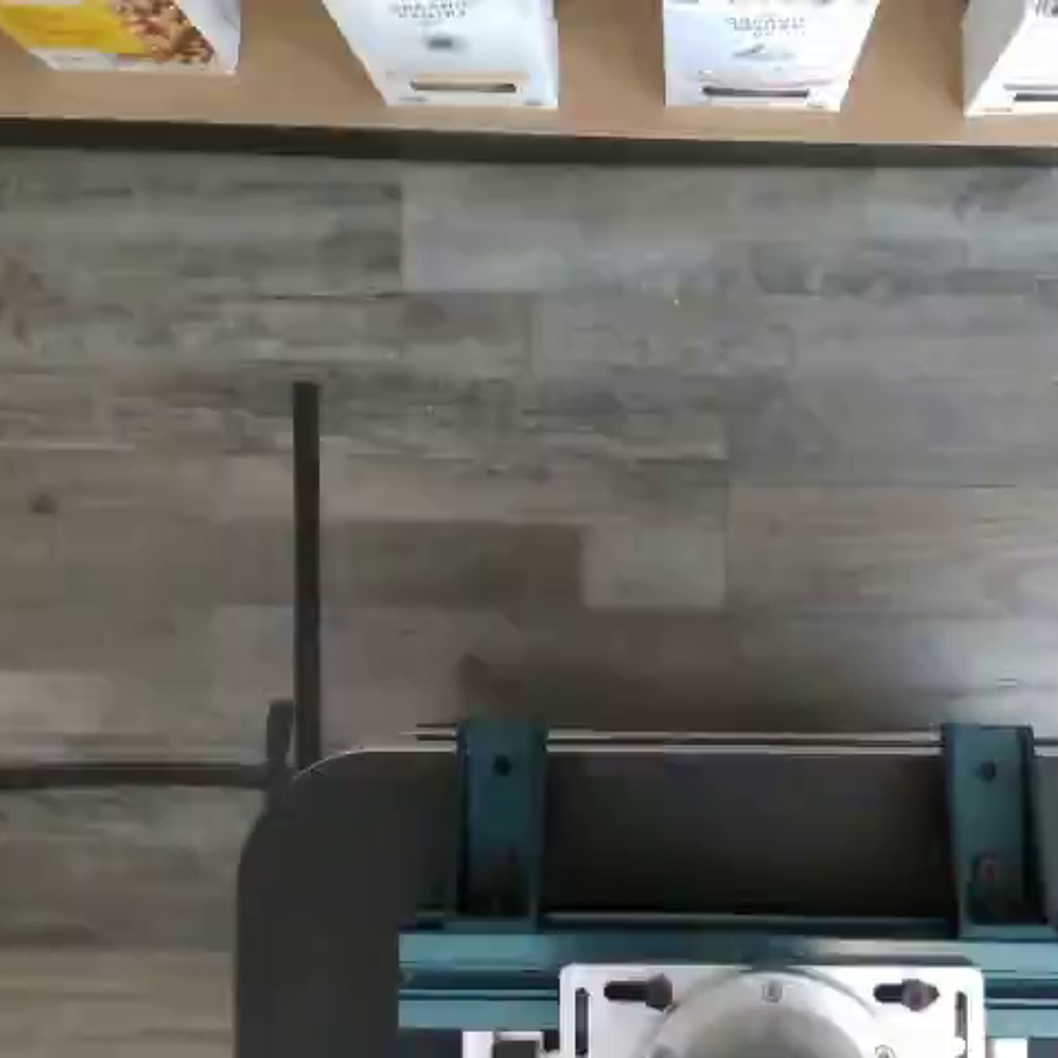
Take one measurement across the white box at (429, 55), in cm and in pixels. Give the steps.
Real size ≈ 12.7 cm
Opposite edges: (353, 55), (556, 55)
Size in the image = 556 − 353 = 203 px
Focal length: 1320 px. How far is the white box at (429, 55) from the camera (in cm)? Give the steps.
Distance = focal length × real size / size in the image = 1320 × 12.7 / 203 = 82.6 cm
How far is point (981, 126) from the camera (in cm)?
92.3
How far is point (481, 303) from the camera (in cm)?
99.8
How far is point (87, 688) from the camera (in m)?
1.001
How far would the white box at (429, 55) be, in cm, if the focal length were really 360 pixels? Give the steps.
Distance = focal length × real size / size in the image = 360 × 12.7 / 203 = 22.5 cm
